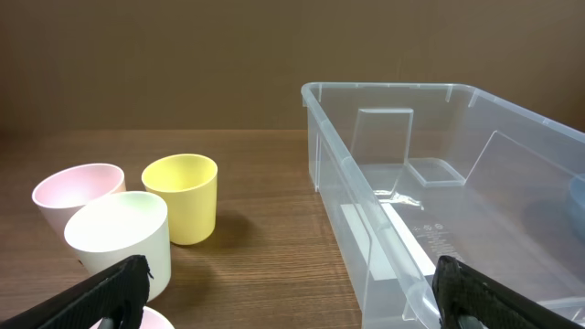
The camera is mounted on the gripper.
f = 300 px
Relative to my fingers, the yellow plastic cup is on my left.
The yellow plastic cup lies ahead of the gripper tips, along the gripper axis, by 236 millimeters.
